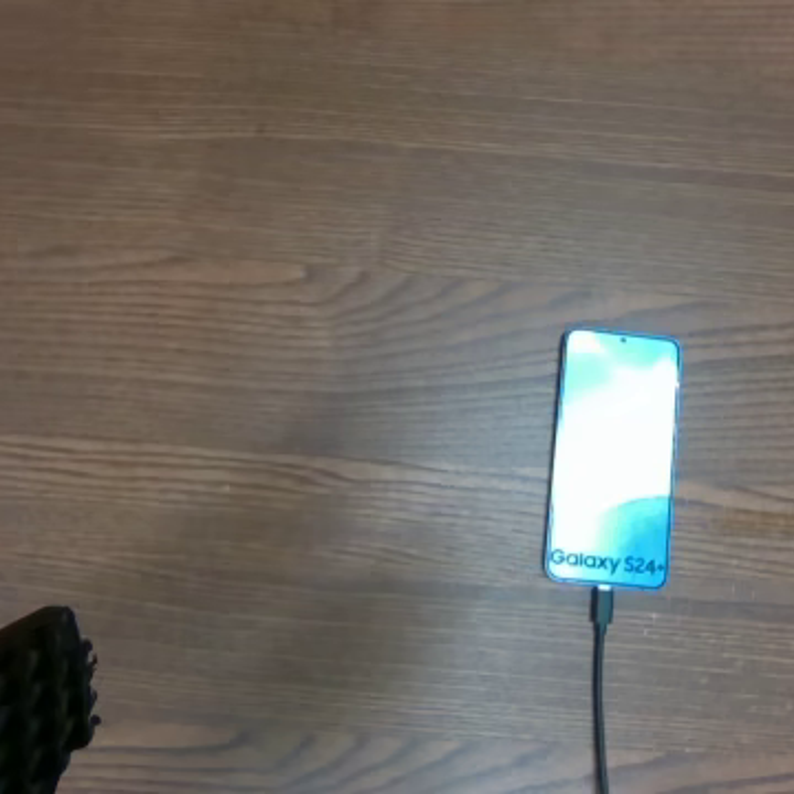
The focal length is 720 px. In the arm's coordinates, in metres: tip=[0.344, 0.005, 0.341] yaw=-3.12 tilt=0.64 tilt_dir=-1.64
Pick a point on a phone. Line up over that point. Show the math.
Phone: pixel (620, 367)
Spot straight below the gripper: (399, 555)
Offset right in the image ≈ 0.138 m
Offset up in the image ≈ 0.117 m
Image right, in the arm's axes = (cos(yaw), sin(yaw)) = (cos(-3.12), sin(-3.12)) = (-1.000, -0.022)
Image up, in the arm's axes = (-sin(yaw), cos(yaw)) = (0.022, -1.000)
Move = offset right * image right + offset up * image up = 0.138 * (-1.000, -0.022) + 0.117 * (0.022, -1.000) = (-0.135, -0.120) m
Goal = tip + move = (0.344, 0.005) + (-0.135, -0.120) = (0.209, -0.115) m
Length of the move = sqrt((-0.135)^2 + (-0.120)^2) = 0.181 m
Lined up to begin with (within 0.02 m)? 0.181 >= 0.02, so no
